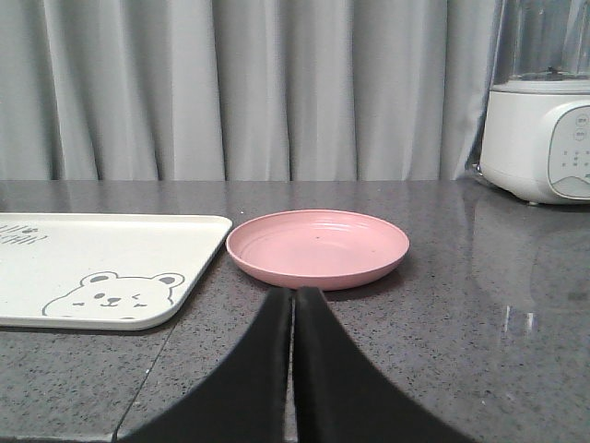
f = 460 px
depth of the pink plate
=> 53.2 cm
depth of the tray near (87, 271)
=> 48.3 cm
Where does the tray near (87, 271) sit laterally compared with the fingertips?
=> left by 21.5 cm
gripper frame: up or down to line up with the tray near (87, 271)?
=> down
